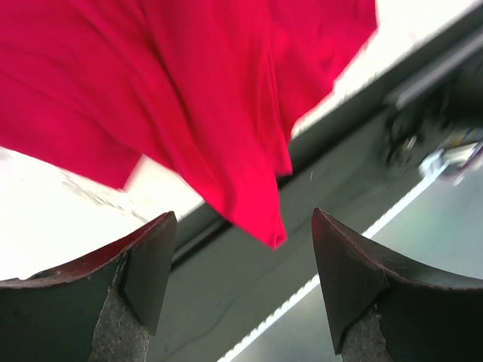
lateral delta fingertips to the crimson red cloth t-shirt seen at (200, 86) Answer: 30 millimeters to the left.
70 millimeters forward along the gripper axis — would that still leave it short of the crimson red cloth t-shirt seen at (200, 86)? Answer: Yes.
